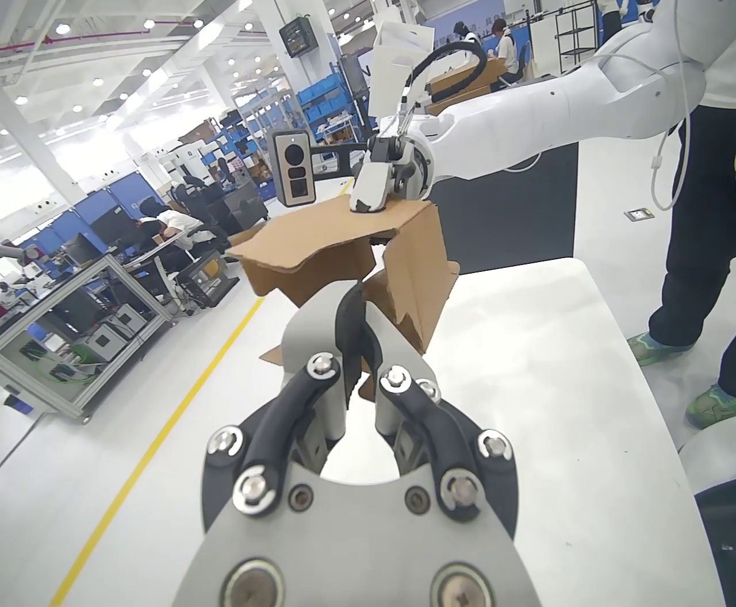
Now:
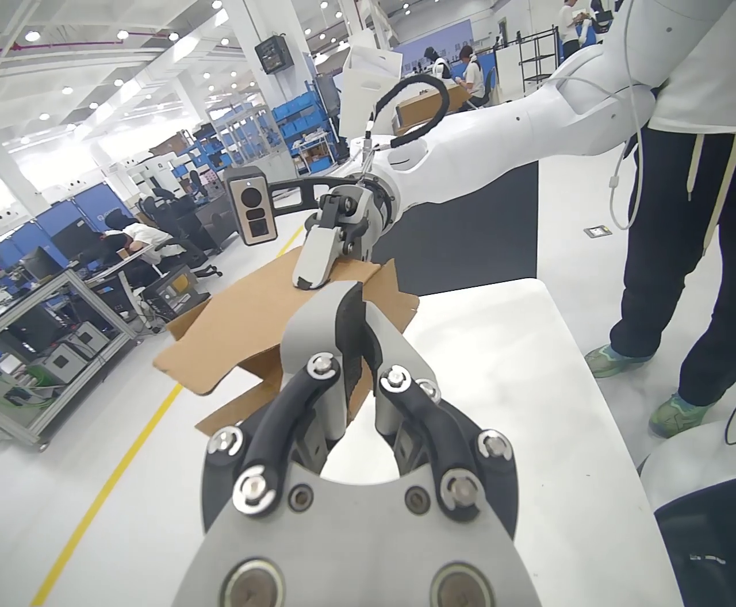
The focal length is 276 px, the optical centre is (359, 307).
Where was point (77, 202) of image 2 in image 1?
[112, 191]
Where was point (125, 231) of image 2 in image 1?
[159, 218]
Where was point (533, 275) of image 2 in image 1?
[571, 255]
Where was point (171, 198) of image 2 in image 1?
[201, 185]
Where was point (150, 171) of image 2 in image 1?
[181, 159]
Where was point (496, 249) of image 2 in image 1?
[530, 231]
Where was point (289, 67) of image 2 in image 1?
[313, 49]
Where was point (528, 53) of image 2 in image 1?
[564, 26]
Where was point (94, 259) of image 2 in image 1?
[131, 245]
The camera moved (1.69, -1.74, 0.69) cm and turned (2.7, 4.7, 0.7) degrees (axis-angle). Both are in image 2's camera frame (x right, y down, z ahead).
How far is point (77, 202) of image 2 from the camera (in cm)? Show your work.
Same point in image 1: (112, 191)
Lens distortion: too large to triangulate
Estimated depth ~ 572.8 cm
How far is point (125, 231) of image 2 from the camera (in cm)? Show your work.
Same point in image 1: (159, 218)
Lens distortion: too large to triangulate
Estimated depth ~ 271.9 cm
